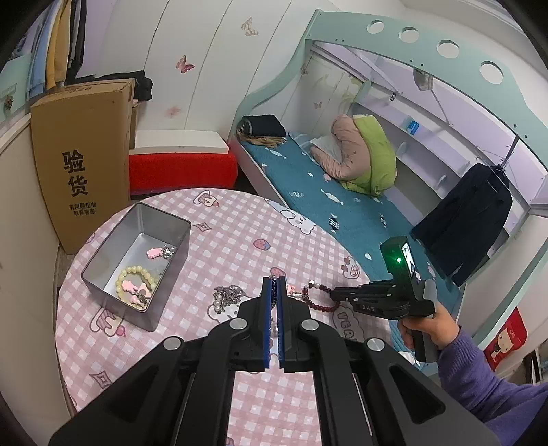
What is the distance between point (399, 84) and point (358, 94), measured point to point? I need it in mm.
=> Roughly 467 millimeters
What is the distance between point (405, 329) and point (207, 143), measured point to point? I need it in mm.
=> Roughly 1430 millimeters
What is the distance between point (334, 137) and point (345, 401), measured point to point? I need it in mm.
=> Roughly 1797 millimeters
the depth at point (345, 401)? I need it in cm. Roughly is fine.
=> Roughly 4 centimeters
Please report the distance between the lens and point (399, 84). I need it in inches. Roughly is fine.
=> Roughly 55 inches
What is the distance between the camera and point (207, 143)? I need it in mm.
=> Roughly 1292 millimeters
